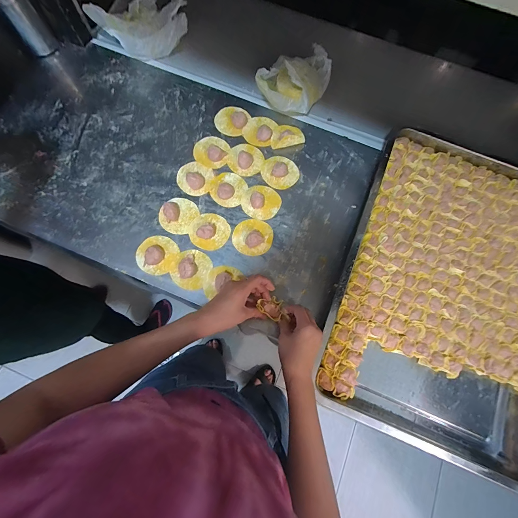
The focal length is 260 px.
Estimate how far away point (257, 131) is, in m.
0.589
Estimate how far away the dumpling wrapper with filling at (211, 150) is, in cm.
58.3
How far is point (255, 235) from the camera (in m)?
0.525
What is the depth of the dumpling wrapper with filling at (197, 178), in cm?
56.5
